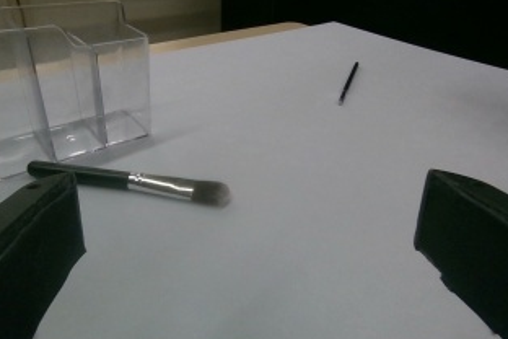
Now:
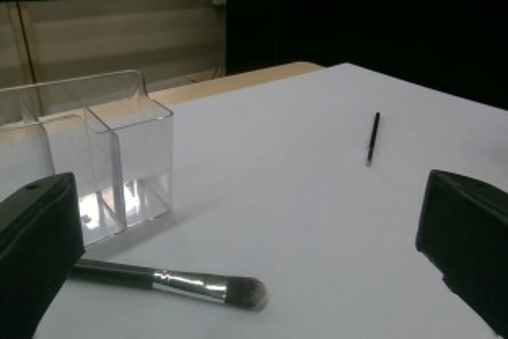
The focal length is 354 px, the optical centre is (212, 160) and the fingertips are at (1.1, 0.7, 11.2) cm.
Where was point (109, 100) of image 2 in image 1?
[91, 29]
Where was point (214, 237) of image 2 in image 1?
[187, 154]
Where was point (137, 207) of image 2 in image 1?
[118, 130]
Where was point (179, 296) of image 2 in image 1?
[151, 195]
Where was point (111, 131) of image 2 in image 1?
[90, 48]
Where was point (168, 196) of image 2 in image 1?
[147, 122]
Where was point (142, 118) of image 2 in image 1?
[119, 40]
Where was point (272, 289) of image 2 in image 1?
[236, 191]
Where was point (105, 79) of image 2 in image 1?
[87, 7]
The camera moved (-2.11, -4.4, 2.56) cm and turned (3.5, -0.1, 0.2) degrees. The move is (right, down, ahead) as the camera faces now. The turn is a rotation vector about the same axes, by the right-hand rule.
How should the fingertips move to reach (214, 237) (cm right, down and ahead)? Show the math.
Match in image 1: (187, 154)
Lens distortion: small
Without the rotation = (187, 154) rotated by (-3.5, 0.1, -0.2) degrees = (188, 176)
Parallax in y = 176 - 237 = -61 px
Pixels from centre = 176 - 160 = 16 px
Depth = (focal length · move down - pixels from centre · move ahead) / parallax = (354 · (-4.4) - 16 · 2.56) / (-61) = (-1557.6 - 40.96) / (-61) = -1598.56 / (-61) = 26.2 cm
Right of the camera = (x - centre x) · depth / focal length = (214 - 212) · 26.2 / 354 = 0.1 cm
Down from the camera = (y - centre y) · depth / focal length = (237 - 160) · 26.2 / 354 = 5.7 cm
From the fingertips = (right, down, depth) - fingertips = (0.1, 5.7, 26.2) - (1.1, 0.7, 11.2) = (-1.0, 5.0, 15.0) cm
Would the fingertips close on that exact spot? no
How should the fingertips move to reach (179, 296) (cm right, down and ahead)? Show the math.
Match in image 1: (151, 195)
Lens distortion: small
Without the rotation = (151, 195) rotated by (-3.5, 0.1, -0.2) degrees = (151, 217)
Parallax in y = 217 - 296 = -79 px
Pixels from centre = 217 - 160 = 57 px
Depth = (focal length · move down - pixels from centre · move ahead) / parallax = (354 · (-4.4) - 57 · 2.56) / (-79) = (-1557.6 - 145.92) / (-79) = -1703.52 / (-79) = 21.6 cm
Right of the camera = (x - centre x) · depth / focal length = (179 - 212) · 21.6 / 354 = -2.0 cm
Down from the camera = (y - centre y) · depth / focal length = (296 - 160) · 21.6 / 354 = 8.3 cm
From the fingertips = (right, down, depth) - fingertips = (-2.0, 8.3, 21.6) - (1.1, 0.7, 11.2) = (-3.1, 7.6, 10.4) cm
Would the fingertips close on that exact spot? no
